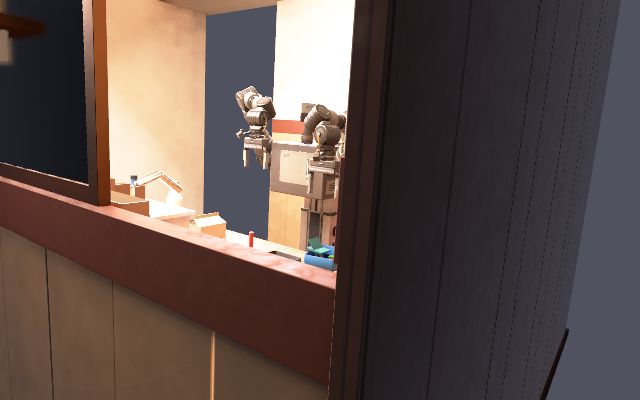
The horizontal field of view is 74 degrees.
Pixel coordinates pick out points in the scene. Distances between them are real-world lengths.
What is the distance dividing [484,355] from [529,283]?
50.3 centimetres

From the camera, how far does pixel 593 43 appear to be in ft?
6.046

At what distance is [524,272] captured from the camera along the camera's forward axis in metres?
1.269

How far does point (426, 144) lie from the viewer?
0.528m

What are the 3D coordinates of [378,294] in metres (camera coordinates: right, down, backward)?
(0.066, 0.107, -0.480)

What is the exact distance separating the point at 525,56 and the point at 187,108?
4.702m

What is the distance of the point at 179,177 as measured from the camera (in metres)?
5.112

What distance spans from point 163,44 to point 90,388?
4.477m

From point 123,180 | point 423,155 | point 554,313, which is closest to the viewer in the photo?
point 423,155

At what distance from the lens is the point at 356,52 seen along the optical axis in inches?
17.00

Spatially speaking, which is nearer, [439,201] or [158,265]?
[439,201]

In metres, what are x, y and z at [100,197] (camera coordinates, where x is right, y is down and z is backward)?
(-0.451, -0.005, -0.875)

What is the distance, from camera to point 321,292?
0.522 m

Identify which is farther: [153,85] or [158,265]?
[153,85]

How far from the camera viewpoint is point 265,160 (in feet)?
6.106

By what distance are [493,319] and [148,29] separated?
15.302ft

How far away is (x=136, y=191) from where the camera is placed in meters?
1.351

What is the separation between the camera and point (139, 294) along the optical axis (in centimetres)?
78.3

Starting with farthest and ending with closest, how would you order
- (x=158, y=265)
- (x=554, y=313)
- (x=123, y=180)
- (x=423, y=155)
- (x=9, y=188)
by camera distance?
(x=123, y=180)
(x=554, y=313)
(x=9, y=188)
(x=158, y=265)
(x=423, y=155)

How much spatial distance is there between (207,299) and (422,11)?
1.633 ft

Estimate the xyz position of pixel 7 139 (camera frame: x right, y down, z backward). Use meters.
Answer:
(-0.835, -0.162, -1.138)

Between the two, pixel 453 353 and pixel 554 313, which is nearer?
pixel 453 353

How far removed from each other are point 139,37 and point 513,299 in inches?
178.41
